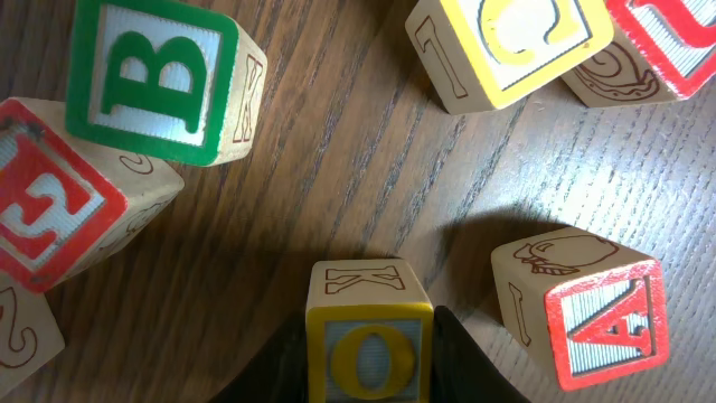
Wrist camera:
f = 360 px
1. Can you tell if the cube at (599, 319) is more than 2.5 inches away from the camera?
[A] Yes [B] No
A
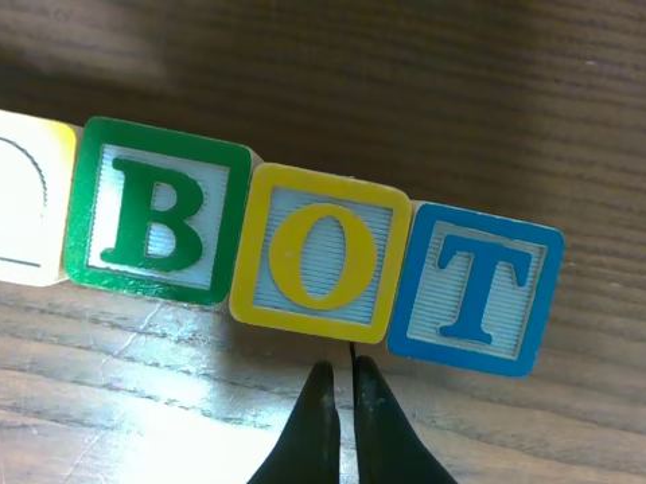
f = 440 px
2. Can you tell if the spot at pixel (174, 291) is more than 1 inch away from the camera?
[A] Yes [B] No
A
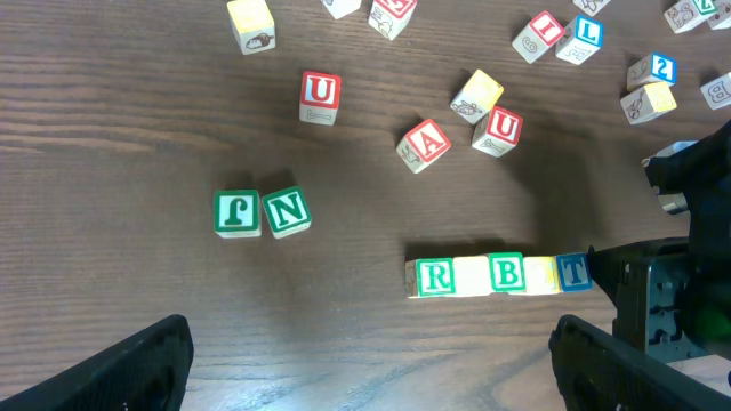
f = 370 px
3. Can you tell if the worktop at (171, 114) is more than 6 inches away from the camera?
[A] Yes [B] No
A
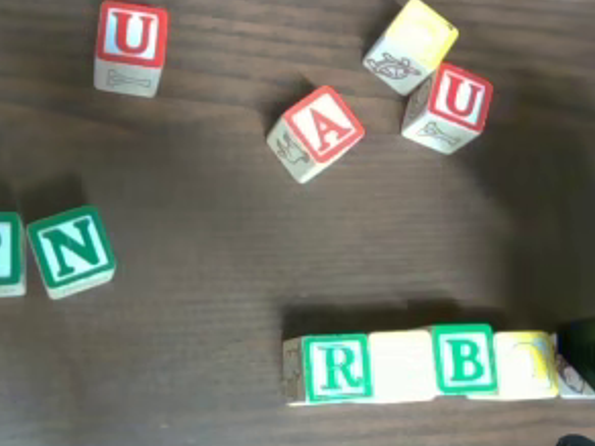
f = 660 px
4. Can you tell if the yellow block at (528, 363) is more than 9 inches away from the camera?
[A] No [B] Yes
B
